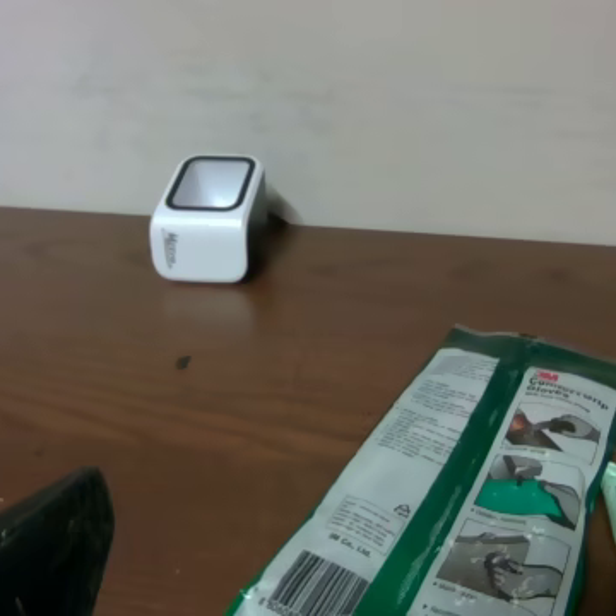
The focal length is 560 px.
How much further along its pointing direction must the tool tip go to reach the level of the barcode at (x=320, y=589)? Roughly 96 millimeters
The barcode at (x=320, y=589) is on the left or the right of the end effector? Left
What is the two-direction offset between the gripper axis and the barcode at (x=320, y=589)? Left: 27 millimeters; down: 142 millimeters
